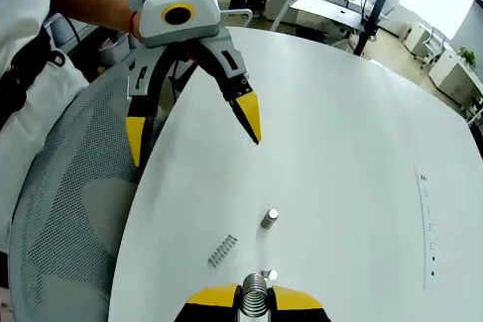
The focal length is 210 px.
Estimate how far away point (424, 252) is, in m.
0.314
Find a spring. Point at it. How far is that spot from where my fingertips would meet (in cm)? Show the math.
Where the fingertips would meet: at (255, 283), depth ≈ 12.5 cm
Spring: at (230, 241), depth ≈ 29.7 cm
Forward = object depth - fingertip depth = 29.7 - 12.5 = 17.2 cm
Right of the fingertips ≈ -3.1 cm
Down from the fingertips ≈ 1.6 cm
Total distance = √(forward² + right² + down²) = √(17.2² + (-3.1)² + 1.6²) = 17.6 cm
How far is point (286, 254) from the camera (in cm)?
29.9
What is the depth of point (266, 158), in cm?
36.1
